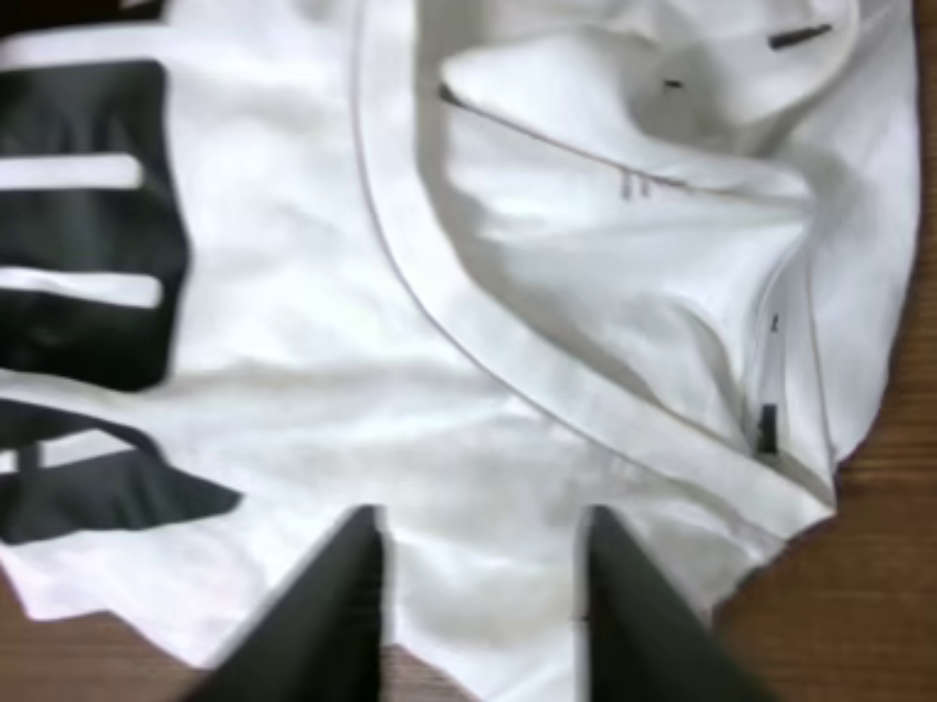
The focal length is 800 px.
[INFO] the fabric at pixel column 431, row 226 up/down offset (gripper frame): up by 0.008 m
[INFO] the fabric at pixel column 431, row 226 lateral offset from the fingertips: left by 0.011 m
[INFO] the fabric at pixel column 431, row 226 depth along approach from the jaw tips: 0.077 m
